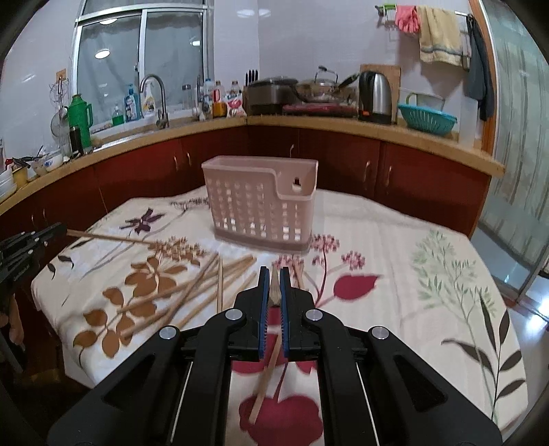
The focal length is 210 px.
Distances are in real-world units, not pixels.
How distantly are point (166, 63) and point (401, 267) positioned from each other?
186.0 centimetres

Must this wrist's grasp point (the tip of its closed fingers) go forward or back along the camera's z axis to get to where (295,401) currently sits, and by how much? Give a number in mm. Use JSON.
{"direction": "forward", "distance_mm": 24}

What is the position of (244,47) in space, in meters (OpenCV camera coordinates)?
(-0.255, -1.448, 1.304)

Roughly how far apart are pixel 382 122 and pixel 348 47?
0.71 metres

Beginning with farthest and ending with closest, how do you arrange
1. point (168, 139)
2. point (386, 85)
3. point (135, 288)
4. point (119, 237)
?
point (168, 139)
point (386, 85)
point (119, 237)
point (135, 288)

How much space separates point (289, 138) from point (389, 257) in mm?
693

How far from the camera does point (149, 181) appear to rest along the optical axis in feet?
2.60

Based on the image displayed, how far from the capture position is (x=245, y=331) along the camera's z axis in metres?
0.07

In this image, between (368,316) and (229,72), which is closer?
(368,316)

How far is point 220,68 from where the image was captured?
1.28 m

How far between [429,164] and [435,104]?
0.44 m

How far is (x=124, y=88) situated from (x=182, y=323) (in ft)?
5.02

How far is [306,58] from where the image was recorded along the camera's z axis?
45.37 inches

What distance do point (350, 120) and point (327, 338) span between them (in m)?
0.82

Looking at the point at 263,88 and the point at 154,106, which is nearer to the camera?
the point at 263,88

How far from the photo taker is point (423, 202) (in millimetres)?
544

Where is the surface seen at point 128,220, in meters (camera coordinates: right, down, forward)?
(-0.403, -0.003, 0.481)

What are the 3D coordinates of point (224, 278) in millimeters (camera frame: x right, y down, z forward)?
(-77, 88, 311)

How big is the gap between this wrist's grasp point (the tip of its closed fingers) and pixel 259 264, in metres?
0.21

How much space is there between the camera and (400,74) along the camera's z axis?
2.539 ft

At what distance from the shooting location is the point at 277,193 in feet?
1.00

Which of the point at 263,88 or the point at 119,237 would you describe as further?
the point at 263,88

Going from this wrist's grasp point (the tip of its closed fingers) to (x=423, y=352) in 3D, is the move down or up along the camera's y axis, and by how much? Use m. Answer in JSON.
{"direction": "down", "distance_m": 0.125}

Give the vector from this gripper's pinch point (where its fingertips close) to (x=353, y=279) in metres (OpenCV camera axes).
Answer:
(0.118, 0.052, 0.168)

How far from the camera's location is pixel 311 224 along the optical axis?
0.34 m

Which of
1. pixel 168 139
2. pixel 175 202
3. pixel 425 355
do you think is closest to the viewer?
pixel 425 355

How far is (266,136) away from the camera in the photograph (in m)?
0.97
